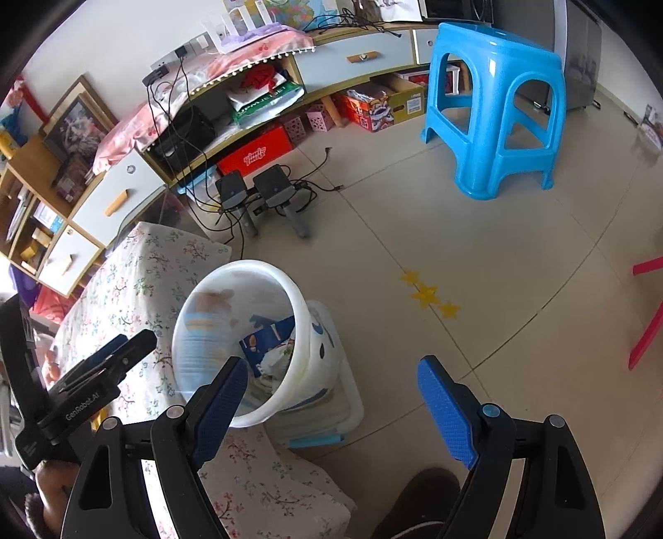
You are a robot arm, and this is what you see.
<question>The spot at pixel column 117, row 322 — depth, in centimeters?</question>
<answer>30.5 cm</answer>
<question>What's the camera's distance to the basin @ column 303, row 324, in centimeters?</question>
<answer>23.4 cm</answer>
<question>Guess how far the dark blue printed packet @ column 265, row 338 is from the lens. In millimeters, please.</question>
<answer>390 mm</answer>
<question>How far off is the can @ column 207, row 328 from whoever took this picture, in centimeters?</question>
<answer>32.3 cm</answer>
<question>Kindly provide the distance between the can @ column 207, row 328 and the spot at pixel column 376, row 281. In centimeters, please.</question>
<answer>37.9 cm</answer>
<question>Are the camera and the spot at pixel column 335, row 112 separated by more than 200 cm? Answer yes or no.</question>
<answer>no</answer>
